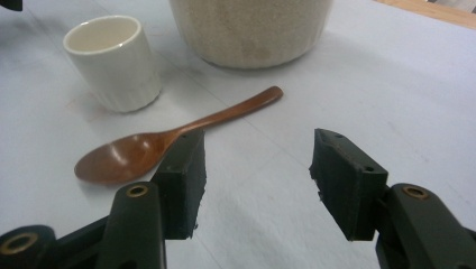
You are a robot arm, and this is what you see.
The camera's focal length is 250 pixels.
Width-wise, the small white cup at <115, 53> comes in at 5.8 cm.
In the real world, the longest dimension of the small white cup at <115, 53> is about 8.6 cm.
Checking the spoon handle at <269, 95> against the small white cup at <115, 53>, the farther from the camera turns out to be the spoon handle.
